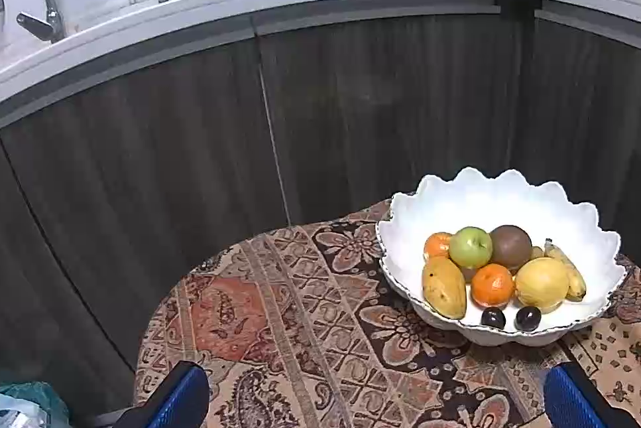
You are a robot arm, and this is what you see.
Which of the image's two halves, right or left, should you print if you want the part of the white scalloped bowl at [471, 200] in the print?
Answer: right
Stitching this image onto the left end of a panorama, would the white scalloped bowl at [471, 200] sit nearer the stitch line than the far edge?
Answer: yes
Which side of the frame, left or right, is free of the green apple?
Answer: left
